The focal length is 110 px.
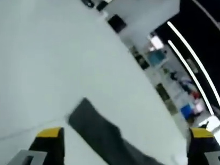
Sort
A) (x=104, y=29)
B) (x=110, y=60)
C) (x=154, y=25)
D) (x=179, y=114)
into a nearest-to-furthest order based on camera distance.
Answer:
(x=110, y=60) → (x=104, y=29) → (x=179, y=114) → (x=154, y=25)

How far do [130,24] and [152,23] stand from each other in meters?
0.742

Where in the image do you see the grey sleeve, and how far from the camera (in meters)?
(110, 140), 0.241 meters

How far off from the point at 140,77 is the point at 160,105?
28.5 centimetres

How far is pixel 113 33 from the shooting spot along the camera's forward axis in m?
1.072

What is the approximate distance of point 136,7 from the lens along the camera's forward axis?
2.267 m

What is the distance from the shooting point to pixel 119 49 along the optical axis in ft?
2.793

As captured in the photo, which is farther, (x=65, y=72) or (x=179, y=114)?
(x=179, y=114)

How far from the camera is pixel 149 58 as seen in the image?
2.332 m

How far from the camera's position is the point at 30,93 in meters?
0.166

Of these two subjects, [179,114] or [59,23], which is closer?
[59,23]

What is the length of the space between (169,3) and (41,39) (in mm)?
3034

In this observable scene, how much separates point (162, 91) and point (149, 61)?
49.92 inches

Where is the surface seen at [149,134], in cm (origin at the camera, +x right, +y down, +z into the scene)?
(15.4, 21.5, 40.4)

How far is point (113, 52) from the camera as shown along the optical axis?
67.6cm

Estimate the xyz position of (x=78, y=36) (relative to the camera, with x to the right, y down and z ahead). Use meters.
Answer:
(-0.138, -0.190, 0.433)

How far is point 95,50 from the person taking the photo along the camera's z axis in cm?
48.1

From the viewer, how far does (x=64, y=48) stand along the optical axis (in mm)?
319
